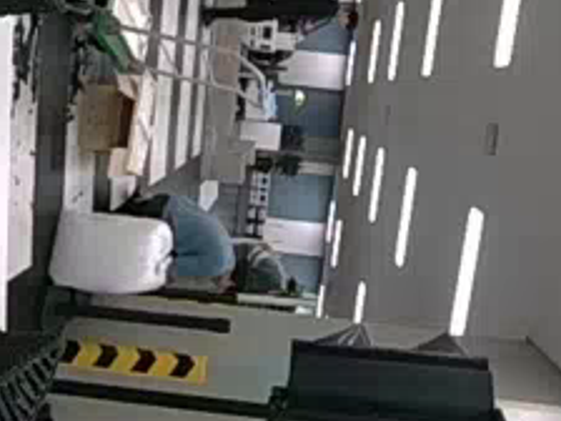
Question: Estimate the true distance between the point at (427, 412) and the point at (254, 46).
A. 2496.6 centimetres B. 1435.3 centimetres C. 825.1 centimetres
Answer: C

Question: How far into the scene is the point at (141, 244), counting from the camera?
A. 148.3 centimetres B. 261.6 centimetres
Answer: B

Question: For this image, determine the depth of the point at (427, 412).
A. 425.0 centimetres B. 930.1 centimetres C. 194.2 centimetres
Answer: C

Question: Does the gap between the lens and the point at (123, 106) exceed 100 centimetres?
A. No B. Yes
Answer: B

